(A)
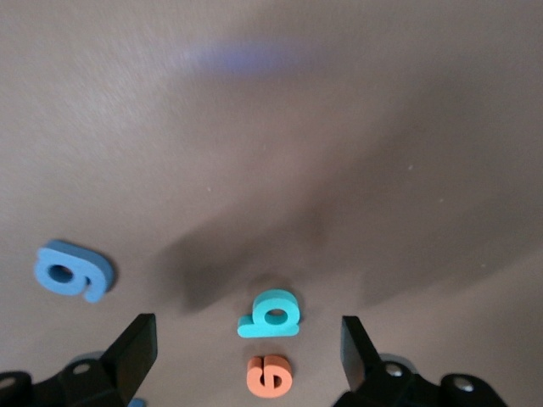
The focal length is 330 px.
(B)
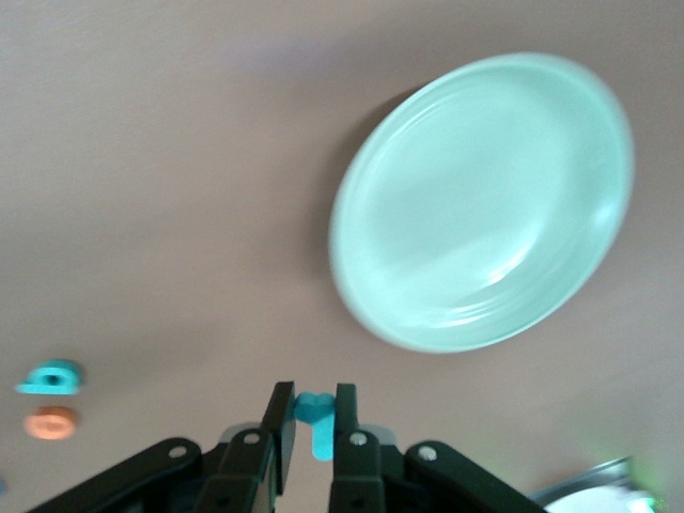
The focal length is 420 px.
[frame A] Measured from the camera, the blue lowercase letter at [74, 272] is one hundred fifty-four millimetres away.
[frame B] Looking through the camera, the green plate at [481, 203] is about two hundred seventy-eight millimetres away.
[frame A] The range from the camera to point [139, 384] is one hundred thirty-one millimetres.
